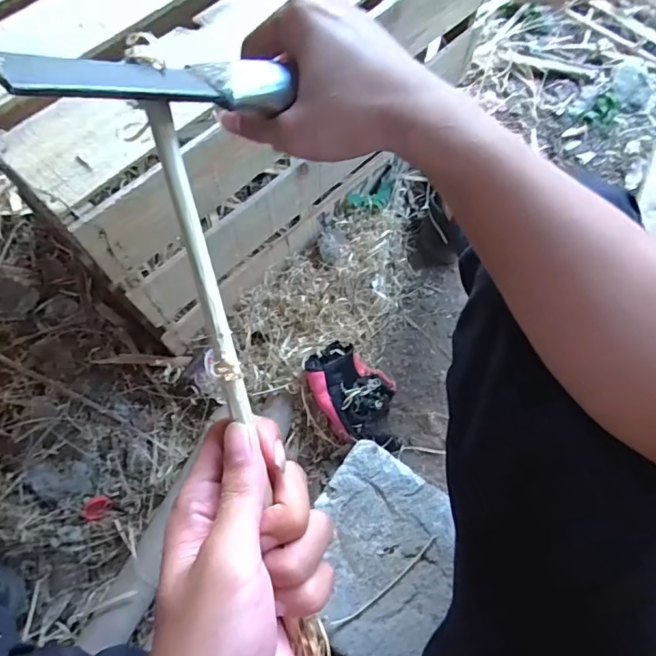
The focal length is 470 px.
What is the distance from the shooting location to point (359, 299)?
679 mm

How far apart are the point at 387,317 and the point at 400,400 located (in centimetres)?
12.5

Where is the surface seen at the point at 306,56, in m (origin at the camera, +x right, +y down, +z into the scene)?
(-0.012, -0.145, 0.251)

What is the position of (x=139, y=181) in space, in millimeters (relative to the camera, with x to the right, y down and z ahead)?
(-156, -121, 385)

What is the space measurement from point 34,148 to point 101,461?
1.418 feet

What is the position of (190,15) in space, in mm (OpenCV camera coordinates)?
(-129, -292, 437)

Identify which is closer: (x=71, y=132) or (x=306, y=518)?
(x=306, y=518)

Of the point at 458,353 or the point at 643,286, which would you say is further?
the point at 458,353

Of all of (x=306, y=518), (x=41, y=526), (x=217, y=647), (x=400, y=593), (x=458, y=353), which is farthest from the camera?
(x=41, y=526)

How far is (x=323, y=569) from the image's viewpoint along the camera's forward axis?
21.6 cm

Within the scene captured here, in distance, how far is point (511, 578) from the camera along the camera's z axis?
350 millimetres

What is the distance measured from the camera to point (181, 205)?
223 mm

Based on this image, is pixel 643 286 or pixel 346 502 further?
pixel 346 502

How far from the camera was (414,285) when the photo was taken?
730mm

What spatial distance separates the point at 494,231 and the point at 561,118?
0.75m

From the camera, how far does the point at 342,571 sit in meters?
0.49

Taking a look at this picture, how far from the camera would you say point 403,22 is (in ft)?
1.62

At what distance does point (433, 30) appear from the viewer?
0.55m

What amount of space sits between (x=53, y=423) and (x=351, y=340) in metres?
0.43

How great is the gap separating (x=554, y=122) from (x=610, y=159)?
0.12 metres

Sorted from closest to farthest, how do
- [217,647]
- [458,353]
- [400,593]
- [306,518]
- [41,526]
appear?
[217,647], [306,518], [458,353], [400,593], [41,526]

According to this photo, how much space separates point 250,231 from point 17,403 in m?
0.41

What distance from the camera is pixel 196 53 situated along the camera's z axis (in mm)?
419
